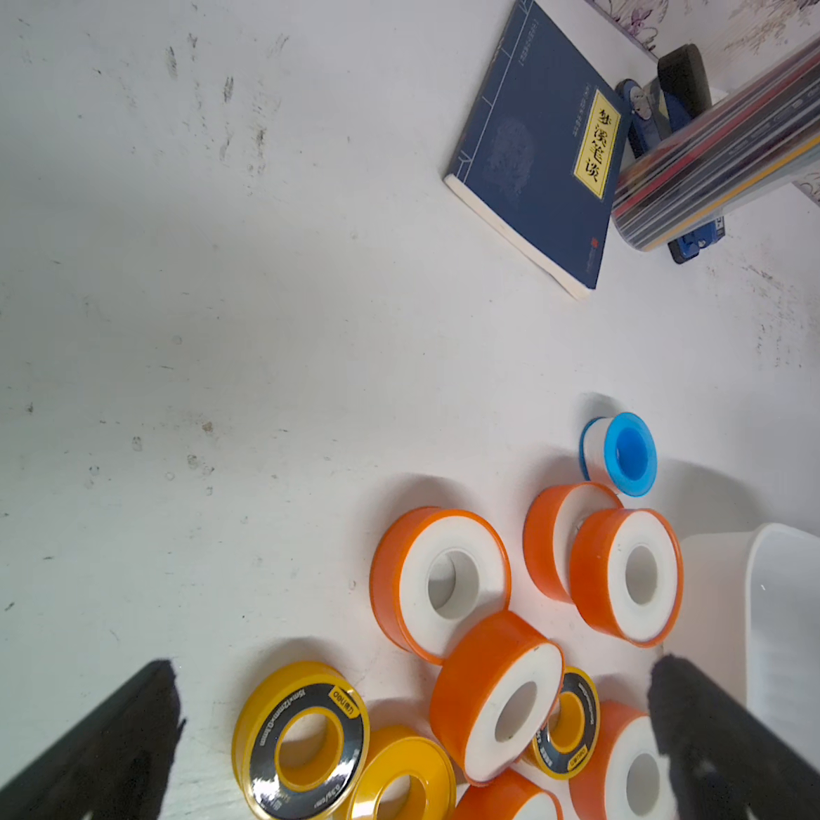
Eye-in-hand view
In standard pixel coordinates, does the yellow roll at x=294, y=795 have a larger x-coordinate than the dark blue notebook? no
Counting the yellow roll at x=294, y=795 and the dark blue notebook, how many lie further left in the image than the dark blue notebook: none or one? one
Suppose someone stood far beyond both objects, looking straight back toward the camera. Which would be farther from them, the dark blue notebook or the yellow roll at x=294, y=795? the yellow roll
